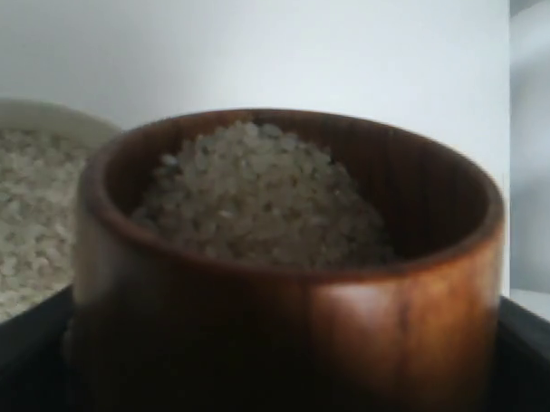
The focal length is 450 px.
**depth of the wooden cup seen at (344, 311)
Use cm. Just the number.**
5.7

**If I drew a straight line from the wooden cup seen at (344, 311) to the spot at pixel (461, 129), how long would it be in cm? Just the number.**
44.6

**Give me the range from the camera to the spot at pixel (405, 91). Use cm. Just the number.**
39.2

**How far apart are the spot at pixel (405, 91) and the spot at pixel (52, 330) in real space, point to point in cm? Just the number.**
37.0

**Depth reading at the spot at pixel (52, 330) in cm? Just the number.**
8.0

